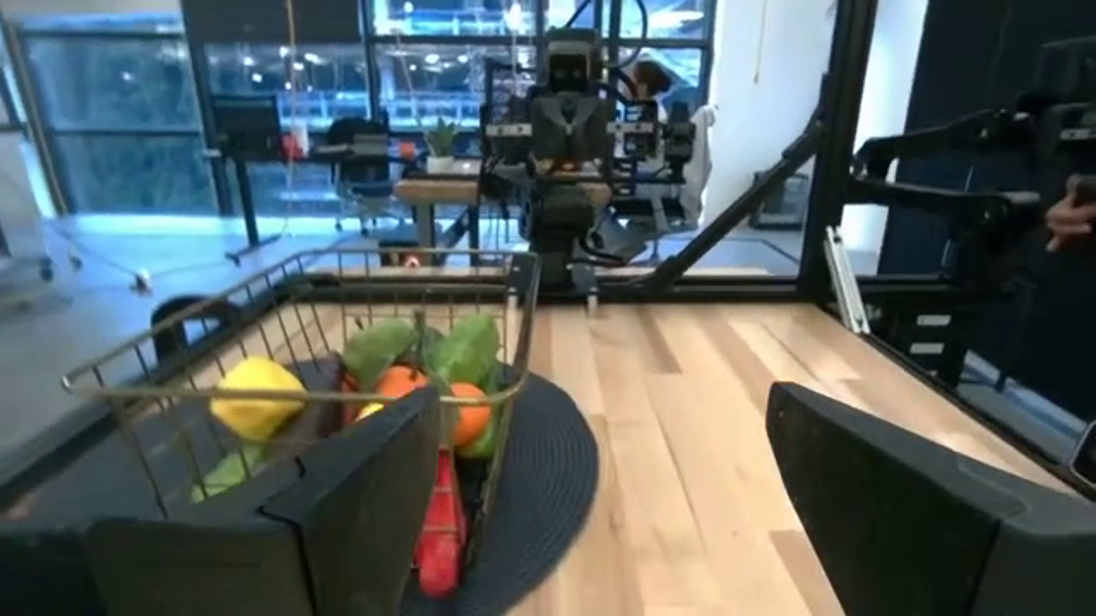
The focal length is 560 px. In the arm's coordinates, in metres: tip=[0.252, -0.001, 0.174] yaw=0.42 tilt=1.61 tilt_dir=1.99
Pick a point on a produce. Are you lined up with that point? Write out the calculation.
Produce: at (382, 341)
Spot straight below the gripper: below the picture
Error right in the picture: about -0.138 m
Error up in the picture: about 0.296 m
Picture right, in the arm's axes = (cos(yaw), sin(yaw)) = (cos(0.42), sin(0.42)) = (0.913, 0.408)
Picture up, in the arm's axes = (-sin(yaw), cos(yaw)) = (-0.408, 0.913)
Move = error right * picture right + error up * picture up = -0.138 * (0.913, 0.408) + 0.296 * (-0.408, 0.913) = (-0.247, 0.214) m
Target = tip + move = (0.252, -0.001) + (-0.247, 0.214) = (0.005, 0.213) m
Distance to move = sqrt((-0.247)^2 + 0.214^2) = 0.327 m
Lined up (within 0.02 m)? 0.327 >= 0.02, so no
